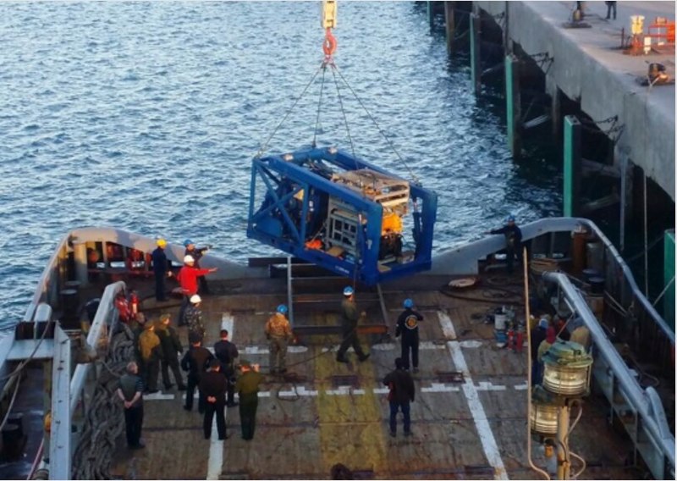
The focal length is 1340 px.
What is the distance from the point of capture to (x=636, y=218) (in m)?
36.7

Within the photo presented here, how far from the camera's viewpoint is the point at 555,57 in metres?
43.3

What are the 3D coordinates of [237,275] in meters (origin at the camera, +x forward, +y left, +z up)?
(26.55, 2.00, -0.69)

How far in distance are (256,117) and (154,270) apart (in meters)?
31.0

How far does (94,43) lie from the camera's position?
238ft

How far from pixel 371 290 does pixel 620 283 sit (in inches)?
183

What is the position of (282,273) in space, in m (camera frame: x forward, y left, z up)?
(26.41, 1.11, -0.64)

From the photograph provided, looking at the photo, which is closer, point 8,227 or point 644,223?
point 644,223

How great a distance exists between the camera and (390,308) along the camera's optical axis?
2509 centimetres

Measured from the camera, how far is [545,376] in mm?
13312

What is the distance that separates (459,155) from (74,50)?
94.4ft

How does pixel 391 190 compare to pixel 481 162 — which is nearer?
pixel 391 190

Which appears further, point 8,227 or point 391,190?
point 8,227

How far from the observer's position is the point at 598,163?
3872 centimetres

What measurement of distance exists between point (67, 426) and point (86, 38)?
5969cm

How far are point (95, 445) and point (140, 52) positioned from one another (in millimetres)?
52672

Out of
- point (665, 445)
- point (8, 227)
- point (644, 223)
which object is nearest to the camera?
point (665, 445)

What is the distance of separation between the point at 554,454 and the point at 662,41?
27224mm

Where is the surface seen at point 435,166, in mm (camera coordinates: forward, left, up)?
(47906, -3458, 2643)

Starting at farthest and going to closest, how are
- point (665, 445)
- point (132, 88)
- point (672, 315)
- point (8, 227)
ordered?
point (132, 88) > point (8, 227) > point (672, 315) > point (665, 445)

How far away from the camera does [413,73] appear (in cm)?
6500

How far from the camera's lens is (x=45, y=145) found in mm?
51250

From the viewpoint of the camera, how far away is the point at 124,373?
859 inches
